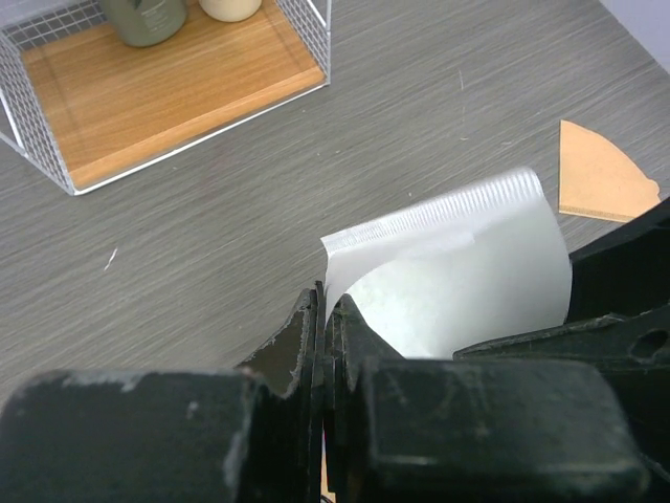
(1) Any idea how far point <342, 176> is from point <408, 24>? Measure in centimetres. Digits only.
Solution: 23.0
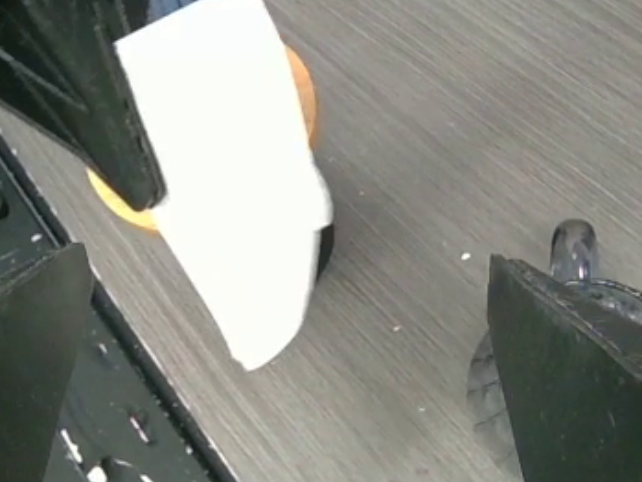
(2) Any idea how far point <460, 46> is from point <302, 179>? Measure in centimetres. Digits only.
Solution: 34.5
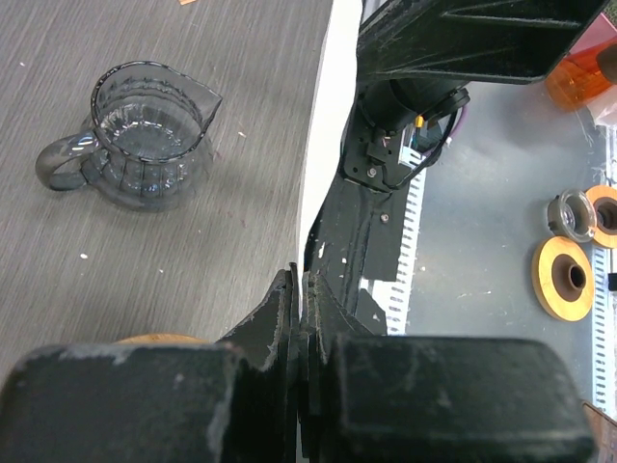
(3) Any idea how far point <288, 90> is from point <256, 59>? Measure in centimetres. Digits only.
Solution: 4.7
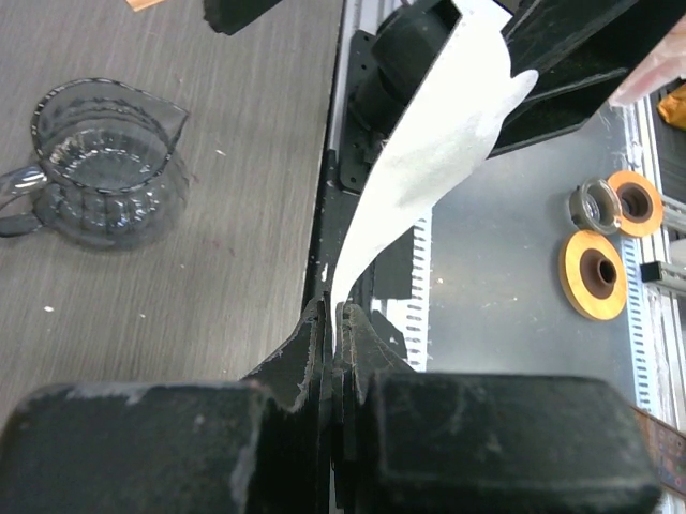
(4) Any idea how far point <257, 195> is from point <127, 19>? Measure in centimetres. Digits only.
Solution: 19.4
